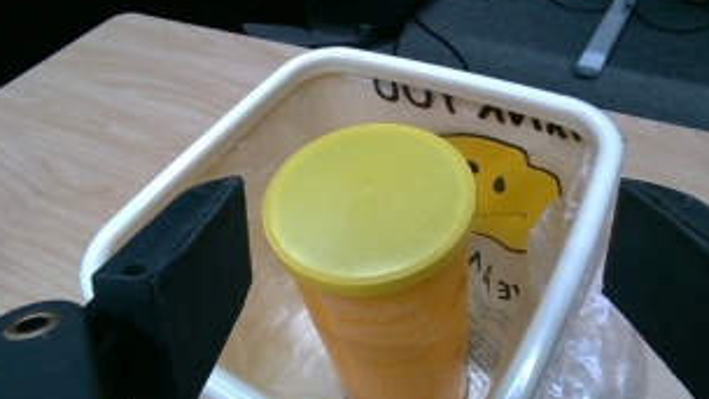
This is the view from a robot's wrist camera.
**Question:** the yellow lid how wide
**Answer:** 6.8cm

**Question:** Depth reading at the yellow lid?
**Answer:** 16.8cm

